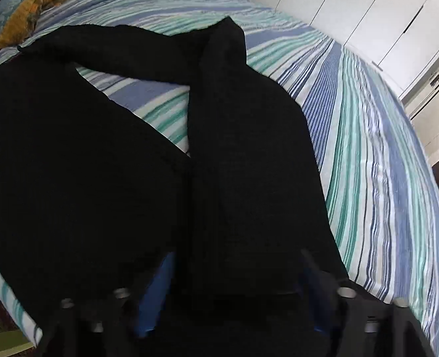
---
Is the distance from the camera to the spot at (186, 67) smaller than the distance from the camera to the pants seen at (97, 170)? No
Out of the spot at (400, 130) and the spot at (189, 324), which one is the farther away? Farther: the spot at (400, 130)
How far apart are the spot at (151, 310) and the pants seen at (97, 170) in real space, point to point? Approximately 11.2 centimeters.
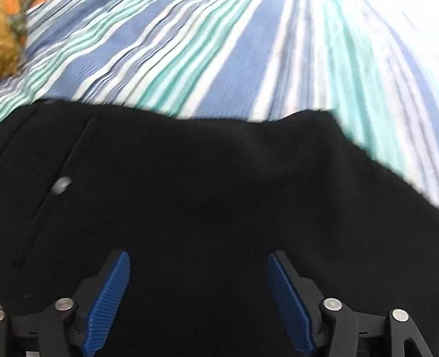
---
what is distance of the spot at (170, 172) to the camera Depth: 14.7 centimeters.
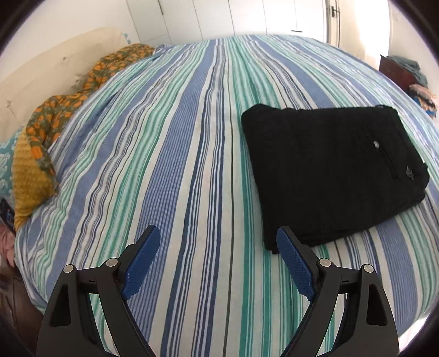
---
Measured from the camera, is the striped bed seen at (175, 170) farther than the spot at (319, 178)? Yes
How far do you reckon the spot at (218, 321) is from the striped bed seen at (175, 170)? Approximately 22.2 centimeters.
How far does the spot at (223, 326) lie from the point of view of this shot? I'd say 12.5 centimeters.
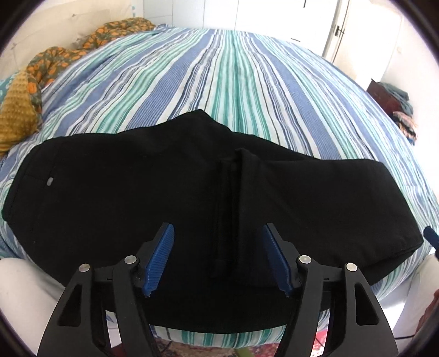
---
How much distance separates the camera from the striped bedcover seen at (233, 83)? Somewhere near 33.1 centimeters.
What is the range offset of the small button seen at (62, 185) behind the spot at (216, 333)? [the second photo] By about 2.4 centimeters.
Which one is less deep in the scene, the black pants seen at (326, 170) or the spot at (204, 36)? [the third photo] The black pants seen at (326, 170) is closest.
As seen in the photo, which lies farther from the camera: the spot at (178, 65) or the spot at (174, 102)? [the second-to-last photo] The spot at (178, 65), by depth.
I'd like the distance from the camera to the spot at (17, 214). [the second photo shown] The camera is 11.7 centimeters from the spot at (17, 214).
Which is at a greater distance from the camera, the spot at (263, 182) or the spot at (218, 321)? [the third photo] The spot at (263, 182) is farther.
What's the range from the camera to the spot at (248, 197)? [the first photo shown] I'd say 15.3 centimeters.
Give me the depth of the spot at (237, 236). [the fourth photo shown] It's roughly 12.7 centimeters from the lens.
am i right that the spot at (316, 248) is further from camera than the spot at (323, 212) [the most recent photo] No
